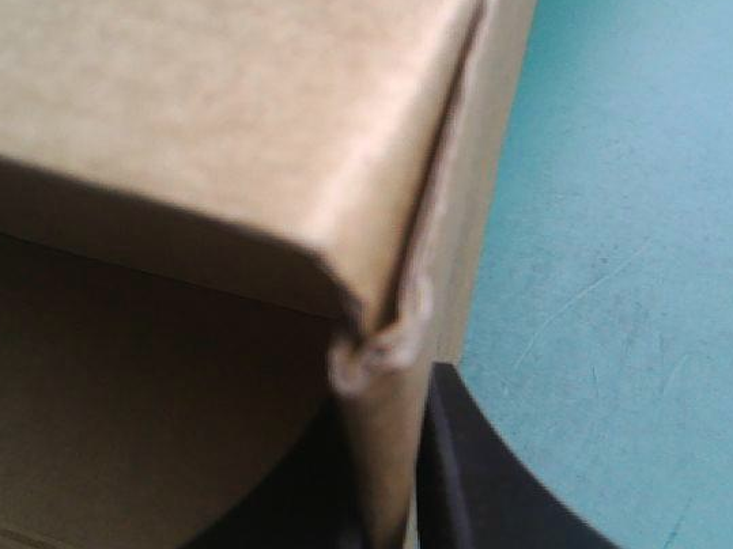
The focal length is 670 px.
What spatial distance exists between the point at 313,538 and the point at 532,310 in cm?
21.4

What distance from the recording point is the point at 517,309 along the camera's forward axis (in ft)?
0.890

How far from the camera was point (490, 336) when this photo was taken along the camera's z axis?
265mm

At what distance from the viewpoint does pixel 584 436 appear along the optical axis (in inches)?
9.60

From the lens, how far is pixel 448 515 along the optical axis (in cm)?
7.7

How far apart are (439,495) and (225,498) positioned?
0.133m

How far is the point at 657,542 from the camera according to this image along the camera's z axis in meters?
0.225

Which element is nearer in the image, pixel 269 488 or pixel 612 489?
pixel 269 488

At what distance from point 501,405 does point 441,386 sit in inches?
5.89

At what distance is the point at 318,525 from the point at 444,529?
1.5 cm

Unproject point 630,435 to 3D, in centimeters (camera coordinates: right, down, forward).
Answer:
(9.5, 5.8, 24.4)

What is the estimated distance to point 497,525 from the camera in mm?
73

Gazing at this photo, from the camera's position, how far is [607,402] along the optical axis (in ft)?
0.822

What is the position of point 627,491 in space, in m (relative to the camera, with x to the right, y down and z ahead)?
(0.090, 0.074, 0.234)

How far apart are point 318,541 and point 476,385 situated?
191 millimetres

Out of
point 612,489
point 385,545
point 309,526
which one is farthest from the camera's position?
point 612,489

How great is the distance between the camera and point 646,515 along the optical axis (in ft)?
0.753

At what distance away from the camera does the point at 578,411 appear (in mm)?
249

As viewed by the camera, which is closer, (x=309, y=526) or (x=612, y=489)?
(x=309, y=526)

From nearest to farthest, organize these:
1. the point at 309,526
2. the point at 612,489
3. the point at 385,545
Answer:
the point at 309,526 < the point at 385,545 < the point at 612,489

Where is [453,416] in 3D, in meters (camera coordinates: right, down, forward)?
(0.013, 0.021, 0.098)

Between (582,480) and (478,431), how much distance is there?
0.526ft
